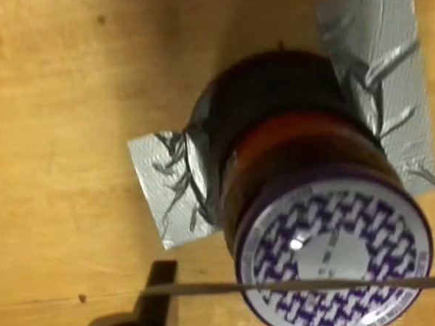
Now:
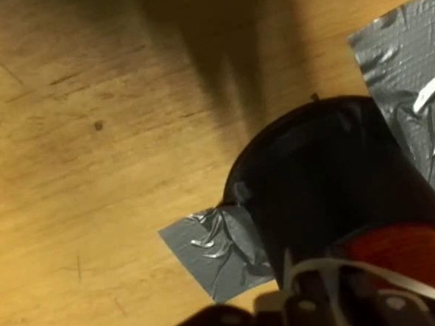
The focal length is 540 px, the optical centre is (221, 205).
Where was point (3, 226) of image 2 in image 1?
[1, 94]
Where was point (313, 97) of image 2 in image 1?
[279, 45]
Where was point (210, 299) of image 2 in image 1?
[159, 238]
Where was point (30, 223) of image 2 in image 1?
[23, 98]
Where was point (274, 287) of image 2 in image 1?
[220, 242]
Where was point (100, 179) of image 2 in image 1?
[91, 71]
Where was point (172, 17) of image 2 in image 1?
out of view
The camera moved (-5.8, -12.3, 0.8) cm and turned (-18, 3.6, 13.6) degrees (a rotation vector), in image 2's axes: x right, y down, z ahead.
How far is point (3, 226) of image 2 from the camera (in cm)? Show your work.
In image 1: (1, 94)
Lens distortion: small
Without the rotation = (1, 94) rotated by (18, -3.6, -13.6) degrees = (-111, -36)
Disparity in y = -36 - 226 = -262 px
Pixels from centre = -36 - 205 = -241 px
Depth = (focal length × move down - pixels from centre × move ahead) / disparity = (540 × (-12.3) - (-241) × 0.8) / (-262) = (-6642 - (-192.8)) / (-262) = -6449.2 / (-262) = 24.6 cm
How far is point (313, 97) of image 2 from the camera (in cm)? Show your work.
In image 1: (279, 45)
Lens distortion: small
Without the rotation = (279, 45) rotated by (18, -3.6, -13.6) degrees = (184, -171)
Disparity in y = -171 - 97 = -268 px
Pixels from centre = -171 - 205 = -376 px
Depth = (focal length × move down - pixels from centre × move ahead) / disparity = (540 × (-12.3) - (-376) × 0.8) / (-268) = (-6642 - (-300.8)) / (-268) = -6341.2 / (-268) = 23.7 cm
